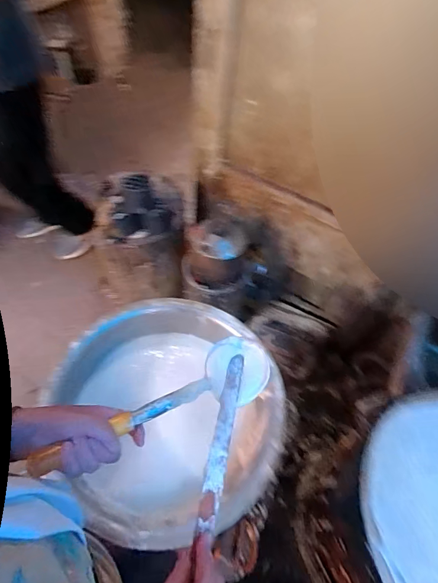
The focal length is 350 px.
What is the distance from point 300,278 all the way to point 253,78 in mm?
768

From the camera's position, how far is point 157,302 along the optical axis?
3.003 feet

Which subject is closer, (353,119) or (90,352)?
(90,352)

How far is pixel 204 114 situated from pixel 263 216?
1.409ft

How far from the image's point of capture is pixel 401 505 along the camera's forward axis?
1.622 feet

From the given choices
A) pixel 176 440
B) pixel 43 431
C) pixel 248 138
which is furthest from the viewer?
pixel 248 138

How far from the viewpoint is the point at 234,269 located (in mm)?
1295

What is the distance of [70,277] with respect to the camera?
5.488 ft

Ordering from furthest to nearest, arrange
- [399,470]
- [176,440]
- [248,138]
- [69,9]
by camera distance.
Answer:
[69,9], [248,138], [176,440], [399,470]

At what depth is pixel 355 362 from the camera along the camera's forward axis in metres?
1.365

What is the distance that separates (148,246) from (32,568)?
105.6 cm

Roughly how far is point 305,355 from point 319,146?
82.6 cm

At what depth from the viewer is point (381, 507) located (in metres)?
0.493

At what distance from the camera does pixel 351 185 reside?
1.158m

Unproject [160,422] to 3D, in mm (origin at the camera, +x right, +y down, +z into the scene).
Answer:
(-132, 298, 803)

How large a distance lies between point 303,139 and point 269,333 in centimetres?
75.1

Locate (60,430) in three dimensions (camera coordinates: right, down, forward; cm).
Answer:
(-18.1, 15.8, 40.3)

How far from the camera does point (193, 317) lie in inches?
36.27

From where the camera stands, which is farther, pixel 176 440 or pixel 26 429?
pixel 176 440

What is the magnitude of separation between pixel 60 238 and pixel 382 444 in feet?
5.401

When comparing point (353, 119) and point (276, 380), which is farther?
point (353, 119)

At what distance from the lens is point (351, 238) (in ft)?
4.056

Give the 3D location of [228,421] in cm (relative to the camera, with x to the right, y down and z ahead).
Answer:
(1.4, 19.0, 51.6)
